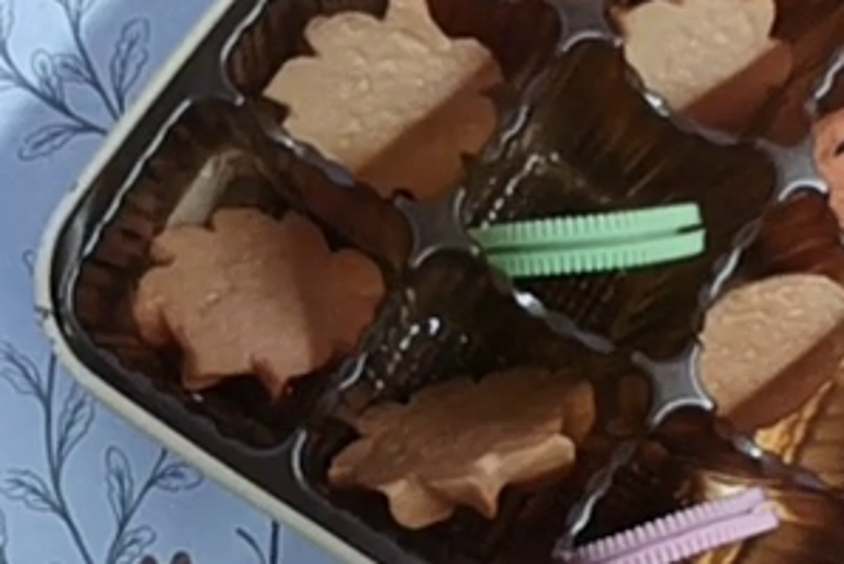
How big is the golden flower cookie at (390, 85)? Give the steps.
True span ≈ 3.5 cm
Endpoints: (307, 32), (480, 144)
Span in the image = √((480 - 307)² + (144 - 32)²) = 206 px
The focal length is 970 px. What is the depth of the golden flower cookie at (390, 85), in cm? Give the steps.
Distance = focal length · true span / span in the image = 970 · 3.5 / 206 = 16.5 cm
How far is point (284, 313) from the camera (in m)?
0.157
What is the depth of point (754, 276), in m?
0.169
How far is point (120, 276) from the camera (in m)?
0.144
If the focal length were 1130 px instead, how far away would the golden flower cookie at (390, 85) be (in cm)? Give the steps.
Distance = focal length · true span / span in the image = 1130 · 3.5 / 206 = 19.2 cm
